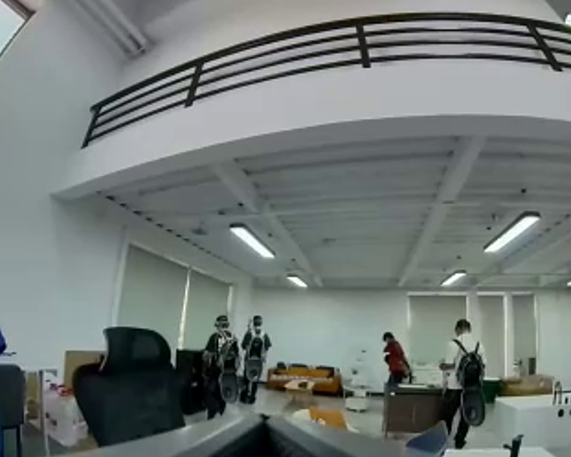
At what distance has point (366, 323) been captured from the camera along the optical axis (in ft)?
16.104

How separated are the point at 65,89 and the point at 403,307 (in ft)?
20.102

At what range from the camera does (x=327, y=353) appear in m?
4.824

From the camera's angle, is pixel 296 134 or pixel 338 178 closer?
pixel 296 134

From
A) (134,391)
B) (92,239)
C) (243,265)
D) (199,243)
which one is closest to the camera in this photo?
(134,391)

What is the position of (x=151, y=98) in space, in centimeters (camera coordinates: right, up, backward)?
(-136.1, 140.5, -267.3)

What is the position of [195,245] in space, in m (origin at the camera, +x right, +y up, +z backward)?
(-1.604, -0.267, -4.808)

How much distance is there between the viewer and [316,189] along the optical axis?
285.4 centimetres

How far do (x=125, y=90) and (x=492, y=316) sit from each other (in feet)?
22.112

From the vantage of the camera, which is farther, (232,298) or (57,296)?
(232,298)

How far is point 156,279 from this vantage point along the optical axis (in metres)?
4.055

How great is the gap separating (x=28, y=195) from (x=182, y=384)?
134.22 inches

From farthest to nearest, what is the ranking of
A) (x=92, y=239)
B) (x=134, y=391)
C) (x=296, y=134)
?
(x=92, y=239)
(x=296, y=134)
(x=134, y=391)

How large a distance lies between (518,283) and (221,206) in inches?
214.67

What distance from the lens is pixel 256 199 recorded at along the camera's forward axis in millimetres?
2904

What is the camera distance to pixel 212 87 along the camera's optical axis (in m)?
2.398

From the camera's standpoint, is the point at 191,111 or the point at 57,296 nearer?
the point at 191,111

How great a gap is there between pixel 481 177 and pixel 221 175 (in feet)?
7.780

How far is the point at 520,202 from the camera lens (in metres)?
2.492

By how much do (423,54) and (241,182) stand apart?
6.045 feet

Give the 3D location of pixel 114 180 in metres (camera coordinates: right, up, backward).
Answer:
(-1.513, 0.476, -2.266)

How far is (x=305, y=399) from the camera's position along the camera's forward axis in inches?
179.39

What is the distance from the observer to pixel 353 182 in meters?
2.686
